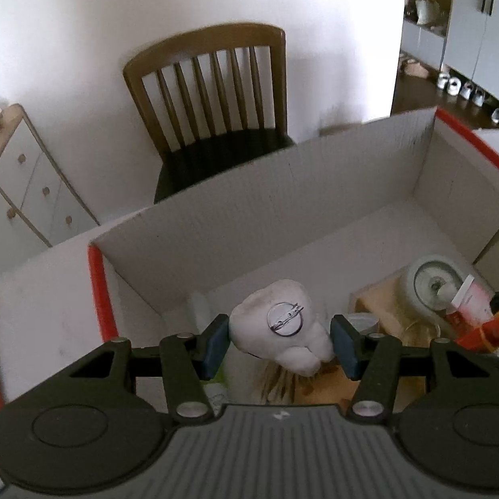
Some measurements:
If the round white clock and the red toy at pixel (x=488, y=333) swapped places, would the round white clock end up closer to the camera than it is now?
Yes
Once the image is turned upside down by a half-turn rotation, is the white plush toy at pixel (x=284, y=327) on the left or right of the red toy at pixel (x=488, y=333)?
Right
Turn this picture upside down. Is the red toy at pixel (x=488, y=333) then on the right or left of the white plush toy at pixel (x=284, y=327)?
Left
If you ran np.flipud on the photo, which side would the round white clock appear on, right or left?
Right
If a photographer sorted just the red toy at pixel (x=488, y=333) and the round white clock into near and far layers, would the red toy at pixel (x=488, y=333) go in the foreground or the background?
The foreground
